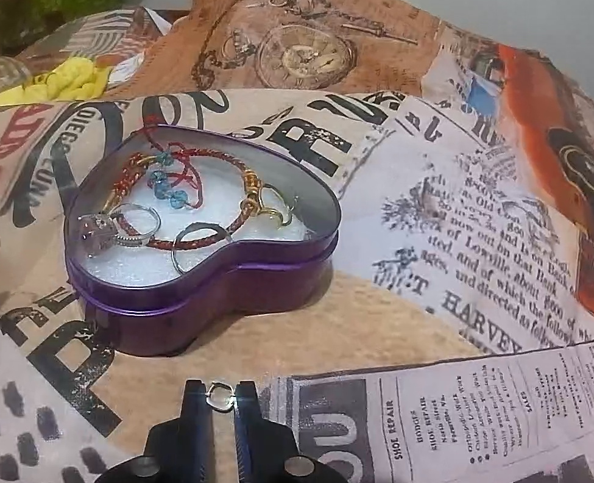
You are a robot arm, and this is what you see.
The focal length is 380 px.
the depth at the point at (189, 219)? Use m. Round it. I'd estimate 0.13 m.
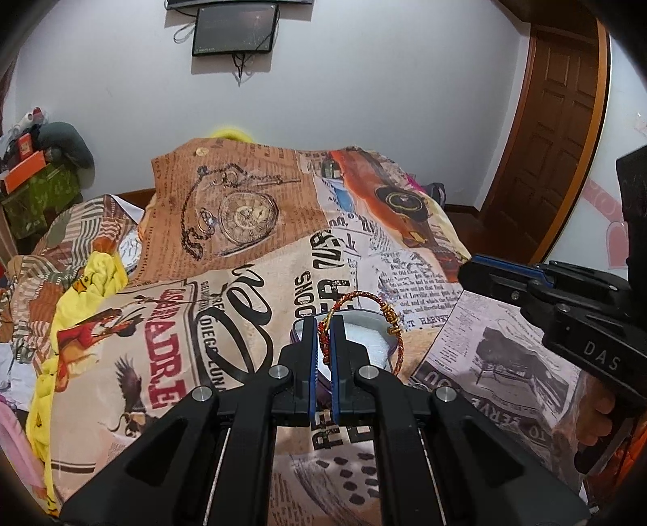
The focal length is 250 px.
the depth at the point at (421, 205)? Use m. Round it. I'd estimate 0.66 m.
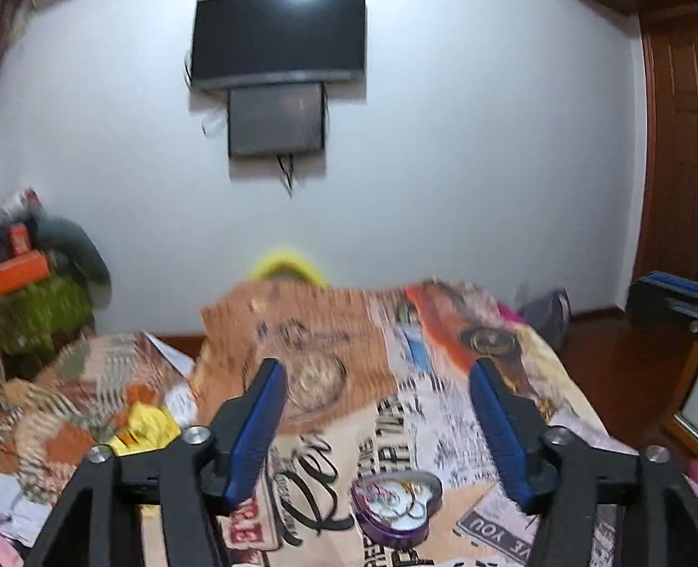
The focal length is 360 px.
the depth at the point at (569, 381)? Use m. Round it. I'd estimate 0.69 m.
